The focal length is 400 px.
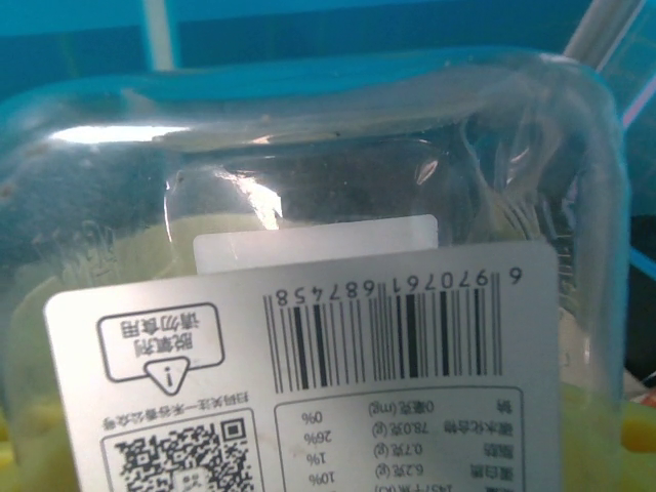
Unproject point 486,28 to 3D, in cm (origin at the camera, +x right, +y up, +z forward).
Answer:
(14.4, 19.7, 35.8)

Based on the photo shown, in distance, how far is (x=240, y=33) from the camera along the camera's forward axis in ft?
0.730

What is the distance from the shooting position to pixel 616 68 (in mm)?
474

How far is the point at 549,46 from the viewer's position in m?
0.449

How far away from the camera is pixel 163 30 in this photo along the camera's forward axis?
0.647ft

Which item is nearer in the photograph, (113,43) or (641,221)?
(113,43)

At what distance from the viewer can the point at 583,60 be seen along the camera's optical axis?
1.568 feet

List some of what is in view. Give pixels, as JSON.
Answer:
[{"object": "clear plastic bottle", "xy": [308, 205]}]

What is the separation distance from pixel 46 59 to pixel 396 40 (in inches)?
8.98

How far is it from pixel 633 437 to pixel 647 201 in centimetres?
56.4

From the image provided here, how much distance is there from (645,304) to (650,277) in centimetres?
4.3

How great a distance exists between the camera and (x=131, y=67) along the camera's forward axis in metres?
0.198

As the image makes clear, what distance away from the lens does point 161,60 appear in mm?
206

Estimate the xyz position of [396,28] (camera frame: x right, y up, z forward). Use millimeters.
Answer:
(50, 160, 292)

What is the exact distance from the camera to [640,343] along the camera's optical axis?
56.9 cm

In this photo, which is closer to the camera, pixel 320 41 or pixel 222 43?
pixel 222 43

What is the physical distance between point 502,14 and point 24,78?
0.373 m
